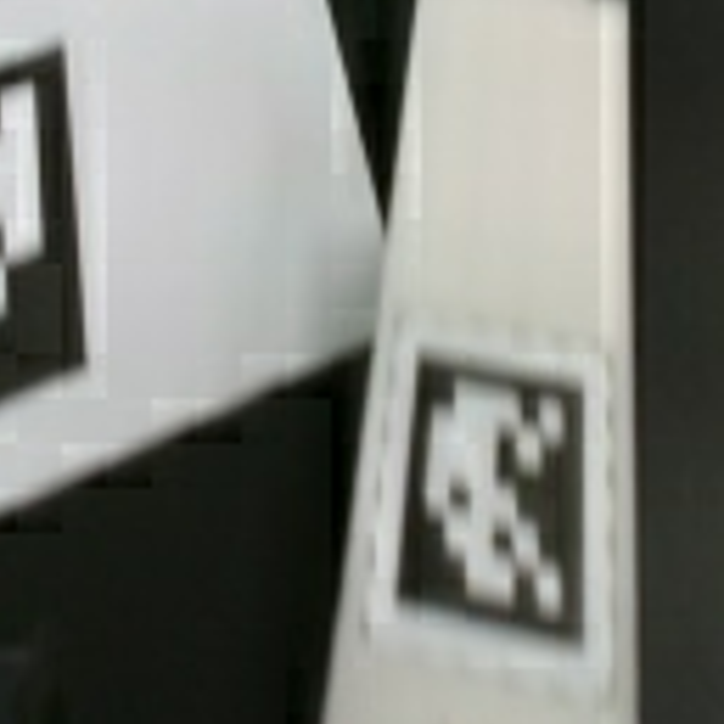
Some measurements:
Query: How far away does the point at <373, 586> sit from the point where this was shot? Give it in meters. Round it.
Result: 0.09 m.
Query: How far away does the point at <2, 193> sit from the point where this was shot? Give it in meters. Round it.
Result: 0.16 m.
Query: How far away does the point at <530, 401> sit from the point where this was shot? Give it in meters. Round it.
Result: 0.10 m.
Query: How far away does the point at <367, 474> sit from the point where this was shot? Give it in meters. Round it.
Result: 0.10 m.
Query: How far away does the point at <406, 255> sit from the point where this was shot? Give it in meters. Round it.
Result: 0.11 m.
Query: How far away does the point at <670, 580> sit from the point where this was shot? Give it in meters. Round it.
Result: 0.13 m.
